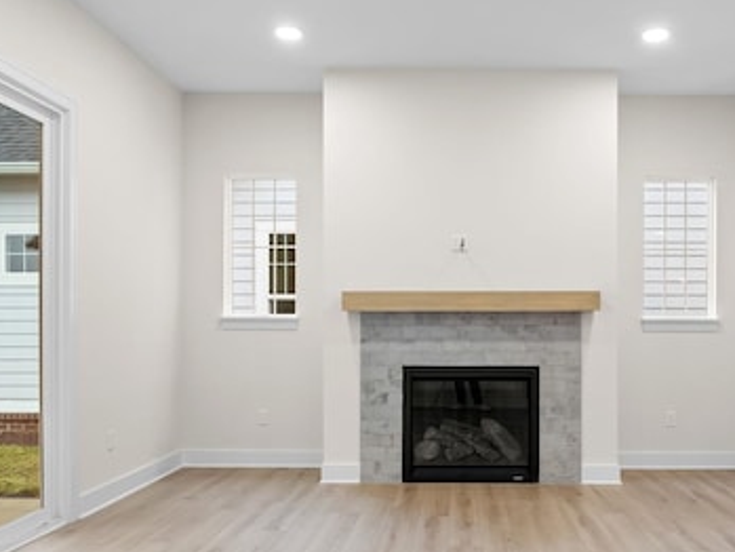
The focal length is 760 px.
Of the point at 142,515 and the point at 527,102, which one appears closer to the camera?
the point at 142,515

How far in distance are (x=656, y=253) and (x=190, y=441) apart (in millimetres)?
3987

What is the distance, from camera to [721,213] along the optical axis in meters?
5.89

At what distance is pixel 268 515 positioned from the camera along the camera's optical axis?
4406 millimetres

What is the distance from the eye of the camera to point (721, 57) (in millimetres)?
5180

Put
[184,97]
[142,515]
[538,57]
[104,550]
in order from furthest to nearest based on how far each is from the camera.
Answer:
[184,97] → [538,57] → [142,515] → [104,550]

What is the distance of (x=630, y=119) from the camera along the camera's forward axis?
237 inches

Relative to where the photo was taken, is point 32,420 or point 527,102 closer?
point 32,420

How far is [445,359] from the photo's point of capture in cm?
547

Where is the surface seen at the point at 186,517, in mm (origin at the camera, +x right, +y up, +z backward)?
(-1038, -1394, -4378)

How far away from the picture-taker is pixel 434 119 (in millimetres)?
5535

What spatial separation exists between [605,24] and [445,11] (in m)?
0.99

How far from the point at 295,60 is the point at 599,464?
139 inches

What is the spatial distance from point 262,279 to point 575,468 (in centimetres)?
285

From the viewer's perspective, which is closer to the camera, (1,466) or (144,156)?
(1,466)

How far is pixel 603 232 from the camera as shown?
537 cm

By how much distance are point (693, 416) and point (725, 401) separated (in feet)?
0.89

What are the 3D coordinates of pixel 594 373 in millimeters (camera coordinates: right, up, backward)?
(1632, -701, -5313)

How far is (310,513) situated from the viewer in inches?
175

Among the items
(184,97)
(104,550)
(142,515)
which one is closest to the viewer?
(104,550)

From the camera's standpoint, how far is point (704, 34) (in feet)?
15.7

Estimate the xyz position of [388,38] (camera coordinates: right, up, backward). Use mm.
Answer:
(148, 1508, -5046)

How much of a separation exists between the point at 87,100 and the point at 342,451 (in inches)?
110
